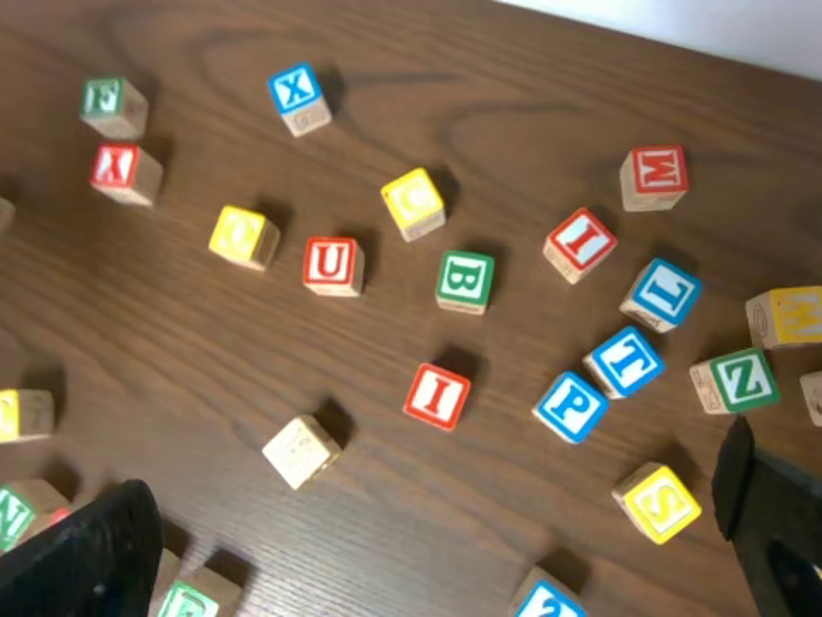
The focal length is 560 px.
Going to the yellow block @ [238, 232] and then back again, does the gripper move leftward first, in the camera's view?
Yes

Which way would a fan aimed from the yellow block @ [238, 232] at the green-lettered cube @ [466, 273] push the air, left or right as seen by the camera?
Right

